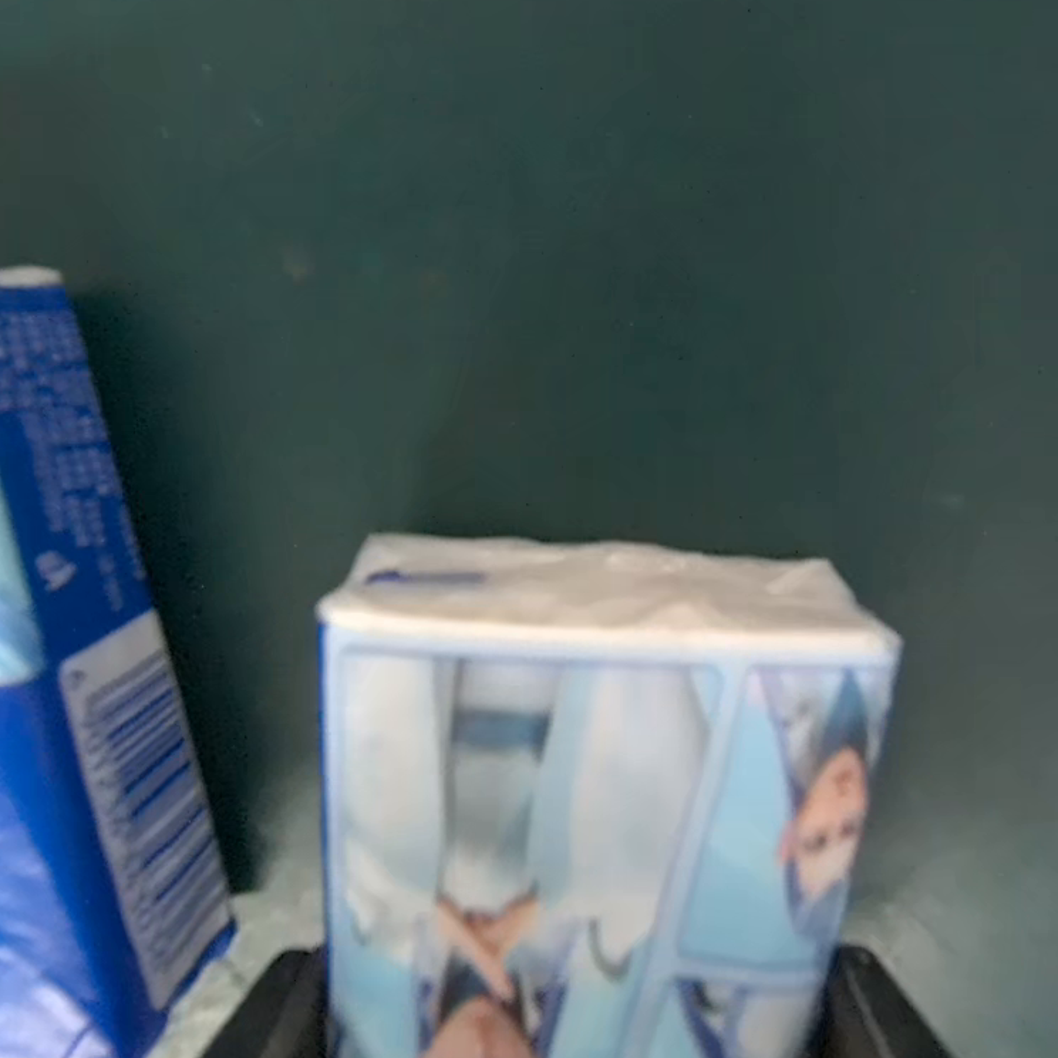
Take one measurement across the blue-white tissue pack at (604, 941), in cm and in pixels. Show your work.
Actual size ~ 4.1 cm
Endpoints: (328, 939), (833, 944)
Size in the image = sqrt((833 - 328)**2 + (944 - 939)**2) = 505 px
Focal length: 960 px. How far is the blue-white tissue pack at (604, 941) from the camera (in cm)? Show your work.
Depth = focal length * actual size / size in the image = 960 * 4.1 / 505 = 7.8 cm
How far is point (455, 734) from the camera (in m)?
0.08
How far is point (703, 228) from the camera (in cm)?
10.6
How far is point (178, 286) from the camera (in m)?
0.11
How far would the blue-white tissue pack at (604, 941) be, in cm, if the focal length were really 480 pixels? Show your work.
Depth = focal length * actual size / size in the image = 480 * 4.1 / 505 = 3.9 cm
